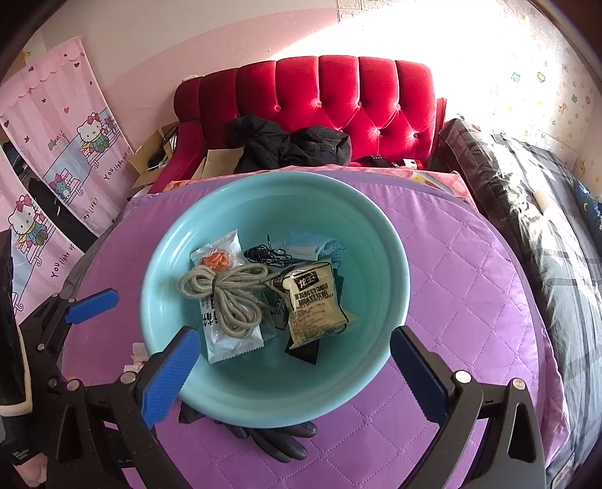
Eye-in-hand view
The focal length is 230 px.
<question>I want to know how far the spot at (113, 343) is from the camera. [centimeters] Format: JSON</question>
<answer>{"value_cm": 27.1}</answer>
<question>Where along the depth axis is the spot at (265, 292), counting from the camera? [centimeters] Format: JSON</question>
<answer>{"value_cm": 24.3}</answer>
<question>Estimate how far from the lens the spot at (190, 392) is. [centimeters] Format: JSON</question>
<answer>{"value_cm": 15.3}</answer>
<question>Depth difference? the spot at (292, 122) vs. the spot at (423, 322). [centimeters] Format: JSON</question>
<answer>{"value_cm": 64.7}</answer>
